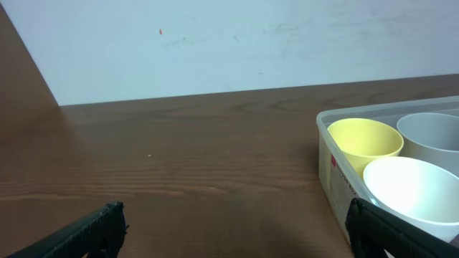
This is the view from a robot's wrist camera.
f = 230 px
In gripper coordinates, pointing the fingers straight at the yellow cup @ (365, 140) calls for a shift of 16.3 cm to the right and 6.2 cm down.
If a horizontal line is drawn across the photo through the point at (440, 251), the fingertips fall above it.
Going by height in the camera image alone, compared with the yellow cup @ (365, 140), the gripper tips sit lower.
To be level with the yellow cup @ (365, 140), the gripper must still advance 17.6 cm.
